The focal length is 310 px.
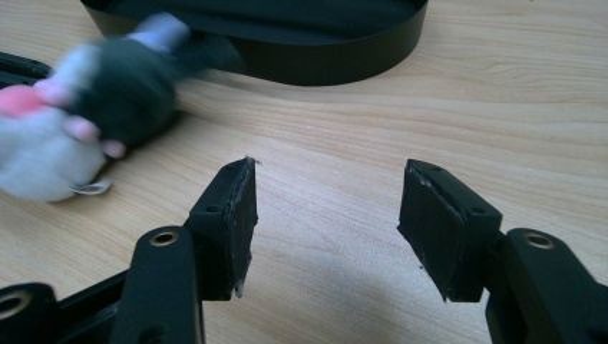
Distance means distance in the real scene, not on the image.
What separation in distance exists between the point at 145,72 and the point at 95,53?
0.022m

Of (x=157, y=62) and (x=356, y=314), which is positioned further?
(x=157, y=62)

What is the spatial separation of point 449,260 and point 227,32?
0.240 meters

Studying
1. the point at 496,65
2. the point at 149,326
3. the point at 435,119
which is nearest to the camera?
the point at 149,326

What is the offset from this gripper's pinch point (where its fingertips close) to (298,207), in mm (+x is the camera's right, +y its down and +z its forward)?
(-11, 8, 39)

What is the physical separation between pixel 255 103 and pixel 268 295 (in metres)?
0.120

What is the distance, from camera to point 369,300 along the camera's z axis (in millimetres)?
123

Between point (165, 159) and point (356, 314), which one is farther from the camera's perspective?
point (165, 159)

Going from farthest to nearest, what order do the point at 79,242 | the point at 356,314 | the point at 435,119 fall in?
the point at 435,119 → the point at 79,242 → the point at 356,314

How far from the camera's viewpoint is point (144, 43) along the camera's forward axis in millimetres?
162

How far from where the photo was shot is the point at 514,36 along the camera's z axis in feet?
0.714

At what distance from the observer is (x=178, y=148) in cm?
18.2

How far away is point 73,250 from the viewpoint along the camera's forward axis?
148mm

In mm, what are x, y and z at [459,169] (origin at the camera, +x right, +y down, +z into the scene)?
(79, -2, 155)

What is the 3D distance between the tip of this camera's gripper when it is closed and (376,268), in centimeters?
4.3

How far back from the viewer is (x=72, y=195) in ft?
0.538

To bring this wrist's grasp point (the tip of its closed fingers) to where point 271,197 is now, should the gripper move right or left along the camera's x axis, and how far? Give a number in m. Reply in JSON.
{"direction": "left", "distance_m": 0.024}

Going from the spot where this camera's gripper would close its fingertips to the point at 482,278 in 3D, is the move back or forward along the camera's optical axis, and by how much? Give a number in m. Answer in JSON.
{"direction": "back", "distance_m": 0.038}

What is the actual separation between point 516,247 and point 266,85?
0.177m

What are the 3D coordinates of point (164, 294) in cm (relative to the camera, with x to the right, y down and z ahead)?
(-2.4, 2.1, 5.3)

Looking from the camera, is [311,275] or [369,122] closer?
[311,275]

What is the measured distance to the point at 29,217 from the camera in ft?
0.531

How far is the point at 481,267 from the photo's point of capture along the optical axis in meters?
0.074

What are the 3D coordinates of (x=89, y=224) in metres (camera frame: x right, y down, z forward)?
(-0.107, 0.026, 0.156)

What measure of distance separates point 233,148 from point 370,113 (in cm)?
8.3

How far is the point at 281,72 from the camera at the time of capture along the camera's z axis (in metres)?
0.201

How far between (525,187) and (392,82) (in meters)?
0.097
